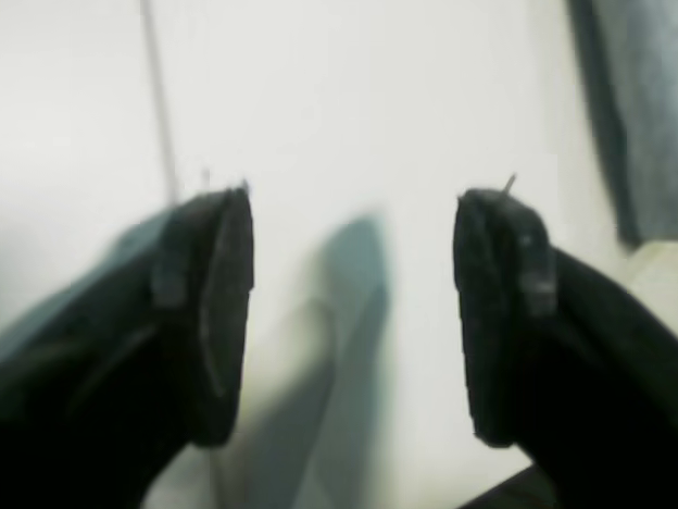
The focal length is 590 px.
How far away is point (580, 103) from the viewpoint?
0.585ft

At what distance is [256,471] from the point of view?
12.2 centimetres

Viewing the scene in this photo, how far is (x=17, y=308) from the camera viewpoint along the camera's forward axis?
0.100 meters

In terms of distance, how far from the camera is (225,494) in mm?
119

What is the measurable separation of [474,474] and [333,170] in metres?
0.088

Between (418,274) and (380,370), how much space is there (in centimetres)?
2.5

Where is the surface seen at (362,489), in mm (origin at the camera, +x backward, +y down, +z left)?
(-135, 55, -6)

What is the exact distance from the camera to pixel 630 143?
187 millimetres

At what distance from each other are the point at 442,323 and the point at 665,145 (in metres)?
0.097

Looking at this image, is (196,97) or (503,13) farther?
(503,13)

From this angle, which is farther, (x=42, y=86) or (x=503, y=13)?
(x=503, y=13)

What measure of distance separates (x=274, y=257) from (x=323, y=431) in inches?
1.59

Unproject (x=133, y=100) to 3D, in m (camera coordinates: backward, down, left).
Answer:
(-0.109, -0.028, 0.037)

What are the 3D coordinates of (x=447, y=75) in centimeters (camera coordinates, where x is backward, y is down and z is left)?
(-14.8, -4.5, -2.7)

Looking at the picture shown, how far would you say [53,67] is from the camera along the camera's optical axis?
102 millimetres

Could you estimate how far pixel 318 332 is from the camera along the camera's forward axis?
0.130 meters

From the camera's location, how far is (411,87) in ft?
0.467

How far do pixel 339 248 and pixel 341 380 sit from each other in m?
0.030

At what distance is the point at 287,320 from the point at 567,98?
0.364 feet

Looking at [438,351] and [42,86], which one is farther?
[438,351]

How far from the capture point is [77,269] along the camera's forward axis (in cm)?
10.5
